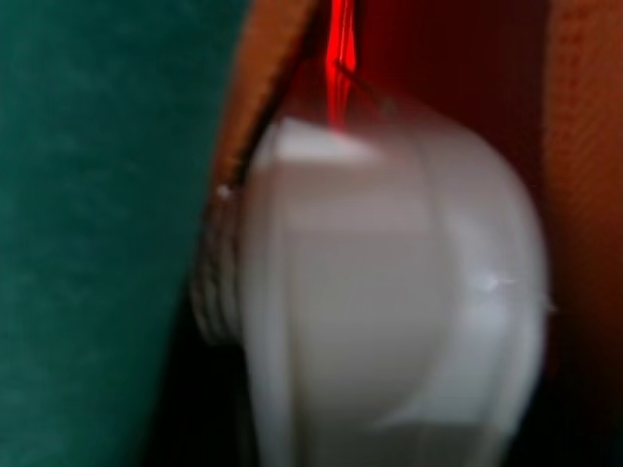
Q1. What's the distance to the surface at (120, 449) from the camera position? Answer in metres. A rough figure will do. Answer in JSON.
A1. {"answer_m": 0.07}

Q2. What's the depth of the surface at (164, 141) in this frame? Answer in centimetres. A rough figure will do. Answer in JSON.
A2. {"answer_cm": 7}

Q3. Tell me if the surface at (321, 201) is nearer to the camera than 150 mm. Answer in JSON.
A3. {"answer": true}

